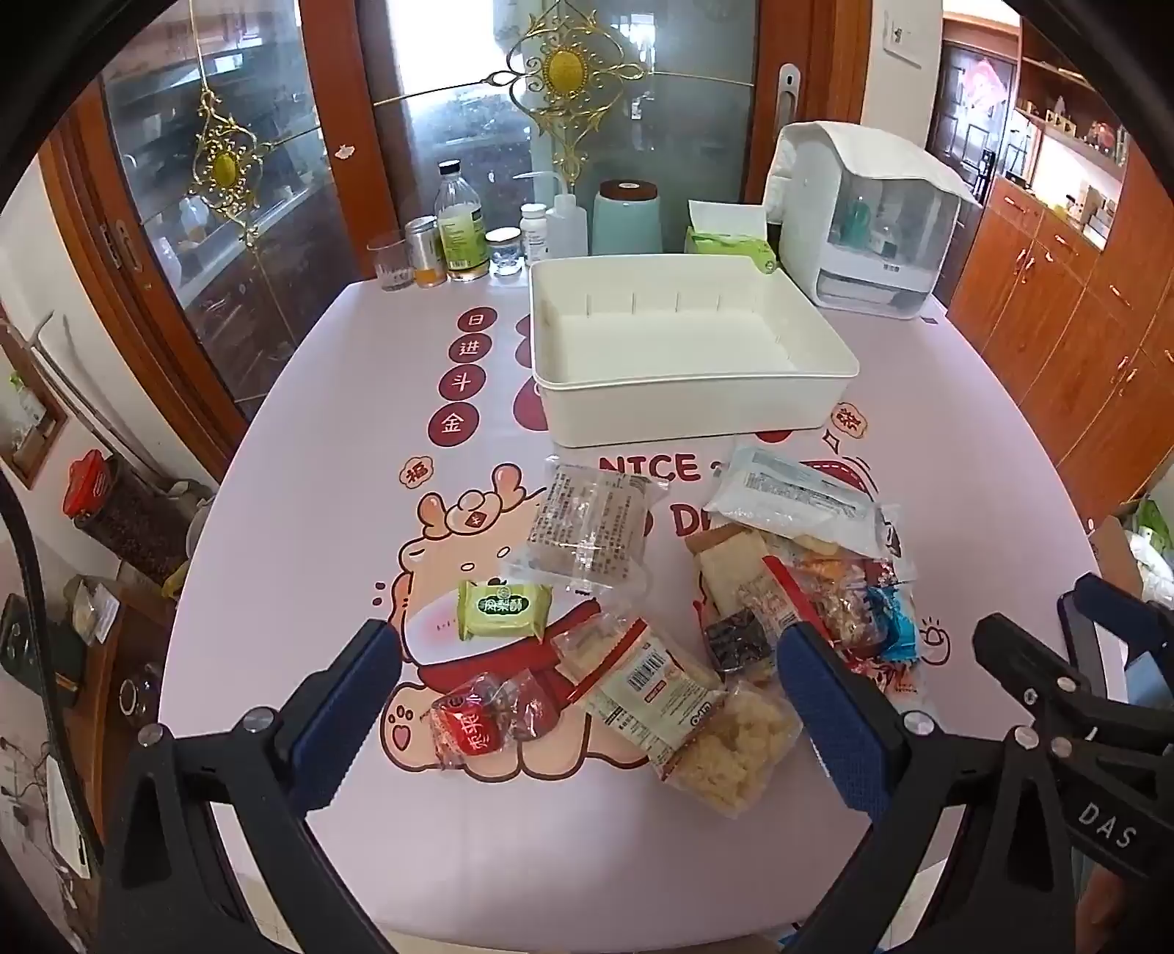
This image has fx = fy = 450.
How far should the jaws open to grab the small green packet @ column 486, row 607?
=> 4 cm.
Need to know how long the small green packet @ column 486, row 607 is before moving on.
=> 7 cm.
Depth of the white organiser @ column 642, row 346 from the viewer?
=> 51 cm.
